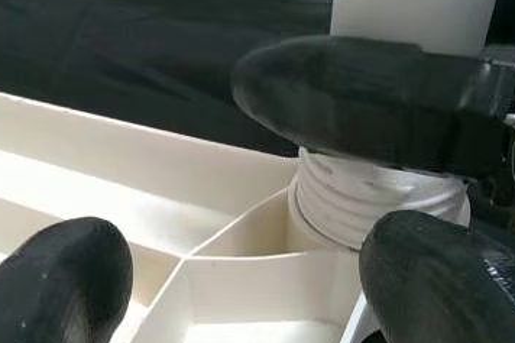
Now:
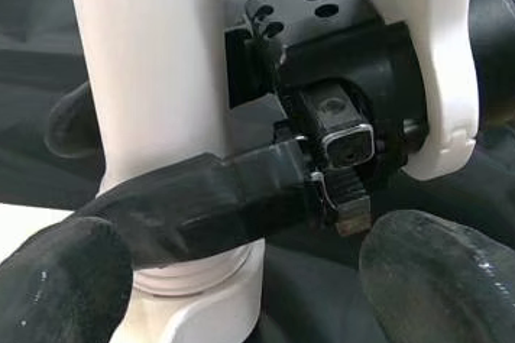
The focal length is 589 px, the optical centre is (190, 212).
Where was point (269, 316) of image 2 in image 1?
hidden
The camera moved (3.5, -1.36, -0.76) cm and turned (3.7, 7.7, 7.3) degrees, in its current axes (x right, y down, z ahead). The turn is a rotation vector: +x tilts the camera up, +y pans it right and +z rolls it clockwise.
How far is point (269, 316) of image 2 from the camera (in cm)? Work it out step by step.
In image 1: hidden, so can't triangulate
Estimated depth ≈ 22.5 cm
